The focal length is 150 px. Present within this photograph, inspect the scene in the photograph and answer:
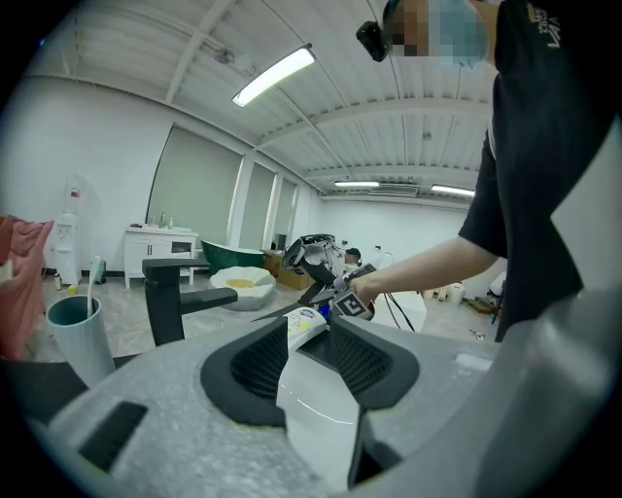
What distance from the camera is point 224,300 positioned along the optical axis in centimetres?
22.4

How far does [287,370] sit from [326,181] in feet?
15.783

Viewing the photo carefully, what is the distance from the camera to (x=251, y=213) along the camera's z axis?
3217 mm

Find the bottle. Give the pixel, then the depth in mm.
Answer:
[301, 319], 317 mm

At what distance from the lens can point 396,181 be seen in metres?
3.531

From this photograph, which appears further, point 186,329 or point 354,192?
point 354,192

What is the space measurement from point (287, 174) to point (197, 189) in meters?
2.367

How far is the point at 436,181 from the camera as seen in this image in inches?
112.02

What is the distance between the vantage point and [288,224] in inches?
171.75

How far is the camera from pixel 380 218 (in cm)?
441.4

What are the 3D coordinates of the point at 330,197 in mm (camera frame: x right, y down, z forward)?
(712, -1688, 4976)

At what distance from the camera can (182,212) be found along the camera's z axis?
6.689ft

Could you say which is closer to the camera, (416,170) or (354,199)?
(416,170)

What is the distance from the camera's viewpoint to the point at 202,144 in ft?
6.650

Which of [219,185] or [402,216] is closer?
[219,185]

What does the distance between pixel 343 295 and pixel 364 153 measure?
3.332 m

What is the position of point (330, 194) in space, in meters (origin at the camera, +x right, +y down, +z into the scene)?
(0.741, -1.900, 5.160)

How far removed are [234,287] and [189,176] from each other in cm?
212.0
